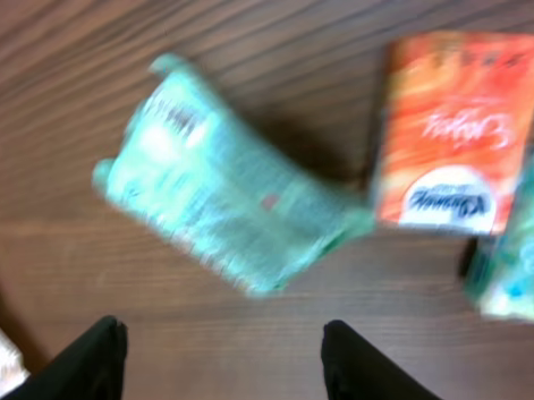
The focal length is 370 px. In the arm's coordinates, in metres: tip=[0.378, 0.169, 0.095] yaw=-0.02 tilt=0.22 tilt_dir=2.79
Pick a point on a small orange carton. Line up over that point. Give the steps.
Small orange carton: pixel (468, 77)
Going straight down, the gripper lands at: (268, 220)
Error right in the image ≈ 0.071 m
Error up in the image ≈ 0.062 m
Image right, in the arm's axes = (cos(yaw), sin(yaw)) = (cos(-0.02), sin(-0.02)) = (1.000, -0.020)
Image up, in the arm's axes = (-sin(yaw), cos(yaw)) = (0.020, 1.000)
Move = error right × image right + error up × image up = 0.071 × (1.000, -0.020) + 0.062 × (0.020, 1.000) = (0.072, 0.061) m
Target = tip + move = (0.378, 0.169) + (0.072, 0.061) = (0.450, 0.230) m
Distance to move = √(0.072² + 0.061²) = 0.094 m
Lined up already (within 0.02 m)? 0.094 ≥ 0.02, so no
